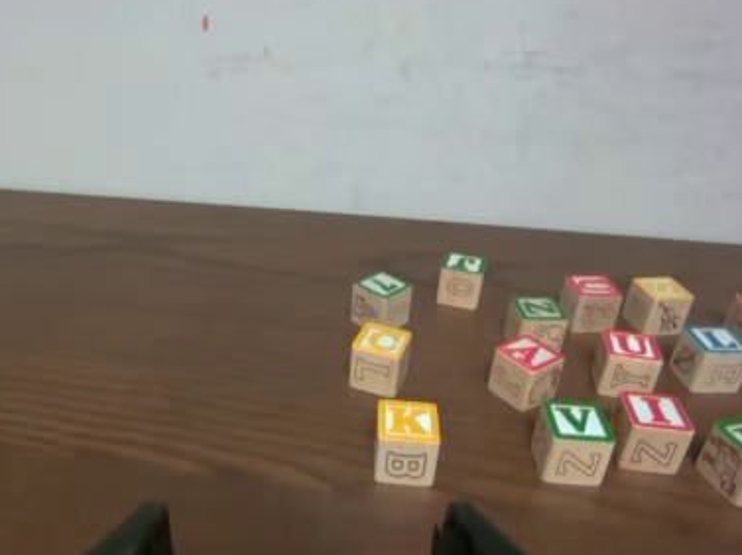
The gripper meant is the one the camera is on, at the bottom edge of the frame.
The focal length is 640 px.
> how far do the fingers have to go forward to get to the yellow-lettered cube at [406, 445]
179 millimetres.
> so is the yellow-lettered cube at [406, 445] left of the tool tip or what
No.
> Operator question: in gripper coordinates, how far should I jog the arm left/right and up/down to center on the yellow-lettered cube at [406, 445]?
Right 52 millimetres, down 122 millimetres.
